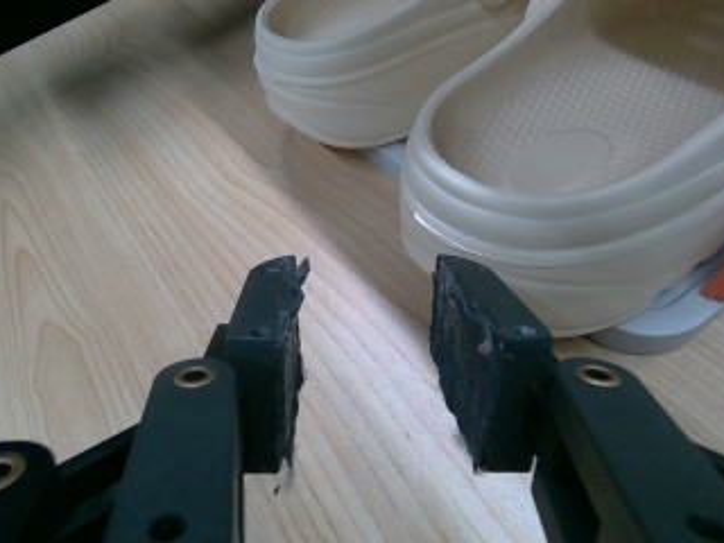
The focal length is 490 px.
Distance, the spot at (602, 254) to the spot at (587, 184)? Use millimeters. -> I get 35 millimeters.
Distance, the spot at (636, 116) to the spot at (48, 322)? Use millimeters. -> I get 249 millimeters.
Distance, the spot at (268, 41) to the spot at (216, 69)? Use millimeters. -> I get 137 millimeters.
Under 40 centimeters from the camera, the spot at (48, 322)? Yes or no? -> Yes
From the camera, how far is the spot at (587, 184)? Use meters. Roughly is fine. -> Estimated at 0.15 meters.
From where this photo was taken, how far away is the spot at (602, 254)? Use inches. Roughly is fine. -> 5 inches from the camera.
